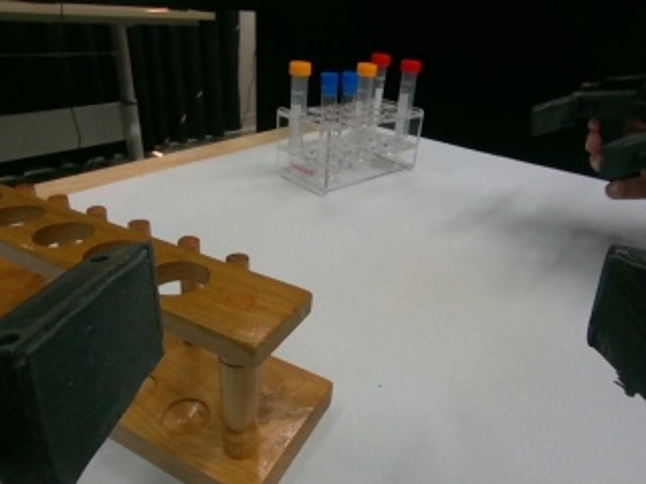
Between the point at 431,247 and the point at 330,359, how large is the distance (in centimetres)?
16.4

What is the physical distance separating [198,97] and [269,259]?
2.442 m

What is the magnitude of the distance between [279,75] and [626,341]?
163.4cm

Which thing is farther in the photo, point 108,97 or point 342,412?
point 108,97

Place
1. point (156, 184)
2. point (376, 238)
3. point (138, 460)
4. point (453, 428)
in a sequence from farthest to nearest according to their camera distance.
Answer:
point (156, 184) → point (376, 238) → point (453, 428) → point (138, 460)

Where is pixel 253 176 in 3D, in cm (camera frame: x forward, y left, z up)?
(49.1, 7.7, 7.3)

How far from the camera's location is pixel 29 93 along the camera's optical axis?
1.818 m

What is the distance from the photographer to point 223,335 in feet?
0.429

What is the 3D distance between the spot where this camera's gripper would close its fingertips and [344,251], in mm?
242

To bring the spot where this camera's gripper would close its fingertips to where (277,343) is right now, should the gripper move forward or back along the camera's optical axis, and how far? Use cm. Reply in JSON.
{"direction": "forward", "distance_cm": 2.5}

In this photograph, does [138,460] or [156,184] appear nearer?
[138,460]

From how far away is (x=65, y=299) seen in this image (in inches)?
2.54

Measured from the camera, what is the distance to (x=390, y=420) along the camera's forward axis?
21.2 cm

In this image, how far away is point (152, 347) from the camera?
8.7 cm

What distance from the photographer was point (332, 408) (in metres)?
0.217

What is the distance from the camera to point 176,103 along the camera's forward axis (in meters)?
2.433

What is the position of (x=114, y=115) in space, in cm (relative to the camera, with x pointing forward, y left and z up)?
(176.7, 83.5, 50.6)

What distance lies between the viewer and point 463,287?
0.319 m

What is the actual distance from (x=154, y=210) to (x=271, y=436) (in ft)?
0.908

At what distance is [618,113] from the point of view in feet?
1.172

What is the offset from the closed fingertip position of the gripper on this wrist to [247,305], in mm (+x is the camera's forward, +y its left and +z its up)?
(32, 37, -13)

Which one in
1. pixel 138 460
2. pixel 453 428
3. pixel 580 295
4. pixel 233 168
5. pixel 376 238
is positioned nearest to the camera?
pixel 138 460

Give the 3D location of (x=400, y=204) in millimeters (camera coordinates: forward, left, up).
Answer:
(444, -79, 38)

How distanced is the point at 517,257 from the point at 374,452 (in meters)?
0.233

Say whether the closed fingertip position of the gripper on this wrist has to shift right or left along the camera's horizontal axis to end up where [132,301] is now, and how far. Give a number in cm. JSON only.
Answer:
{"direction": "left", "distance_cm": 4.6}

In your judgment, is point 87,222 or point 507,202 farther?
point 507,202

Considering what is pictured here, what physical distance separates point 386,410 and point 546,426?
79 millimetres
